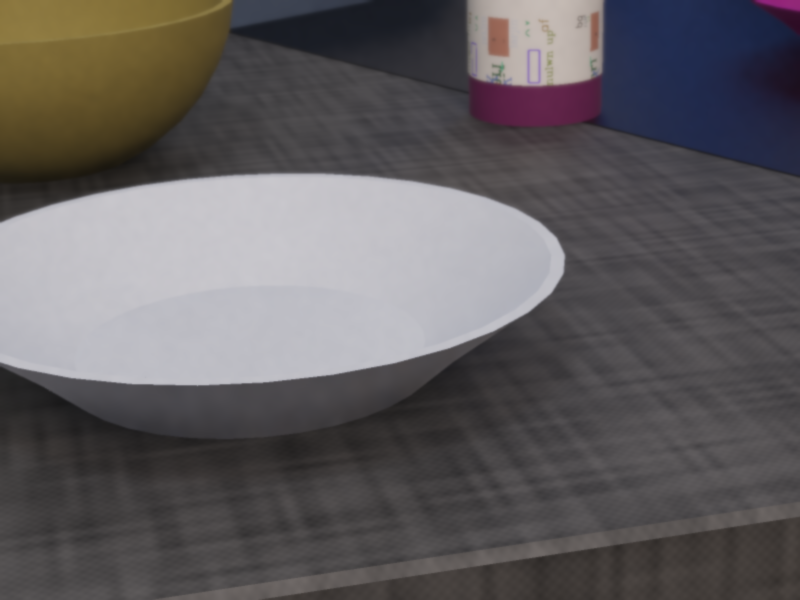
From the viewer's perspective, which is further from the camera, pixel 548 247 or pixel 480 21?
pixel 480 21

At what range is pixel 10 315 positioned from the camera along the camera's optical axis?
0.371 metres

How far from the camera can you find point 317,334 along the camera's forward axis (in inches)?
14.91

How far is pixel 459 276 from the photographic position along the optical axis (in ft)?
1.282

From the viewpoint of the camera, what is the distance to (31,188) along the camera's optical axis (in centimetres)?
51.9

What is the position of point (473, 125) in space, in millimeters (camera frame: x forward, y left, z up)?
(582, -27, 63)

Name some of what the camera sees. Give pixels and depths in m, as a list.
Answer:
- plate [261, 297]: 0.404 m

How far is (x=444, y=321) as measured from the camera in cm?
37.7

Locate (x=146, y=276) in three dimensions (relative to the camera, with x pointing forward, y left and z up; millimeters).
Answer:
(409, 65, 6)

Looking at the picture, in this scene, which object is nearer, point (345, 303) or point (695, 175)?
point (345, 303)

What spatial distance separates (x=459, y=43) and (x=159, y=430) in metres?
0.421

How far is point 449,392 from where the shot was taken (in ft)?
1.163

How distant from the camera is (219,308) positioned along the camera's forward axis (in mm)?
397

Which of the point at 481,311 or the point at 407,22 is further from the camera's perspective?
the point at 407,22

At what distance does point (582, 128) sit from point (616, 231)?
121 millimetres

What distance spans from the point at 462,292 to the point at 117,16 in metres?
0.264

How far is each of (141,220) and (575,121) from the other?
0.690 feet

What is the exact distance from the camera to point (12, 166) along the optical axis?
507 mm
